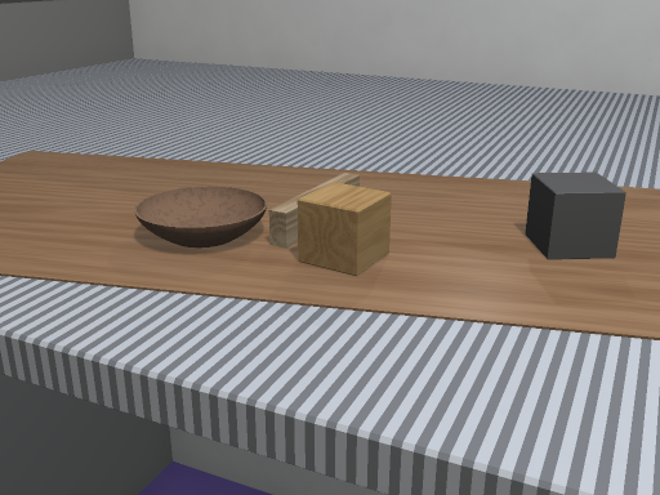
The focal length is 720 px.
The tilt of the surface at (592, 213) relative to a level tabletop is 90 degrees.
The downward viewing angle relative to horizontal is 22 degrees.
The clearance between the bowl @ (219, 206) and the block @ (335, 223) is 0.037 m.
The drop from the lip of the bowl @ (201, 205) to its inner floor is 0.018 m.
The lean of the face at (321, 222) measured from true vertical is 0 degrees.
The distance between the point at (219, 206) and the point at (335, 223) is 0.128 m.
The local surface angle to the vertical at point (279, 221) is 0 degrees.
